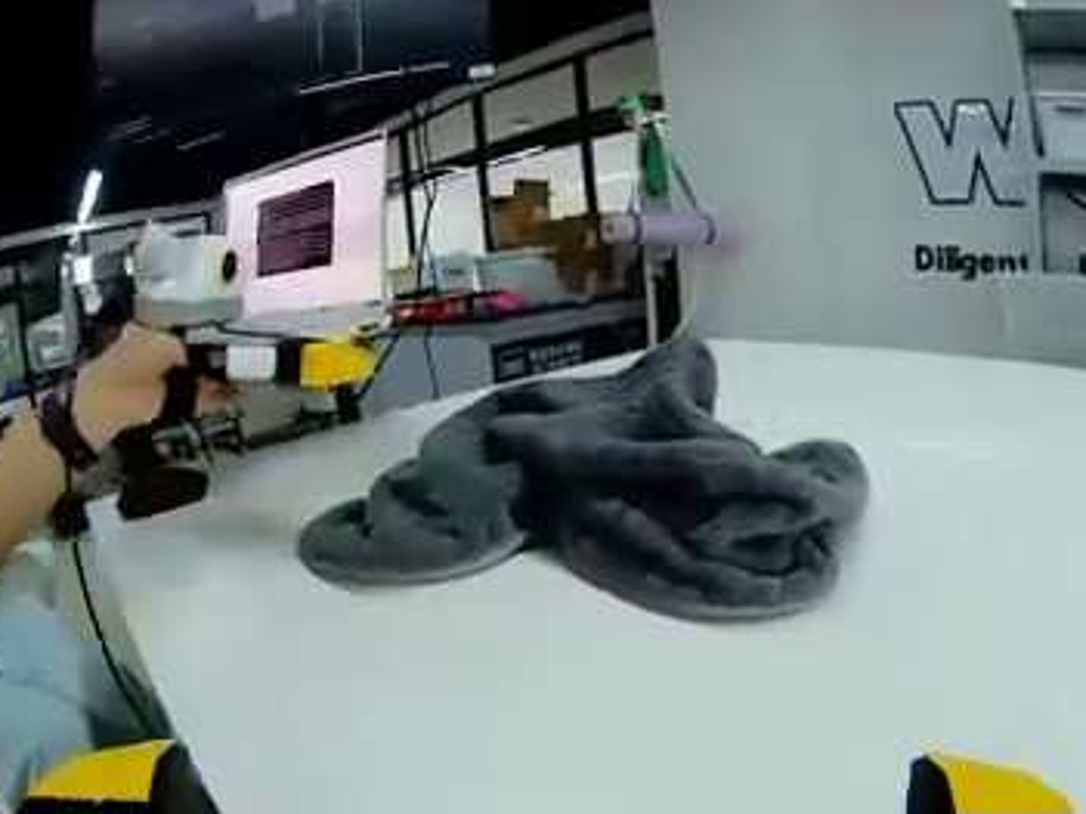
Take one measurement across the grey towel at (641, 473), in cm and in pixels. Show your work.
Real span ~ 28.9 cm
Endpoints: (422, 451), (865, 497)
Span in pixels = sqrt((865 - 422)**2 + (497 - 451)**2) = 445 px
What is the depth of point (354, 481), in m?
0.605
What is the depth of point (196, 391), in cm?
43.0
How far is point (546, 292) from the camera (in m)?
2.837
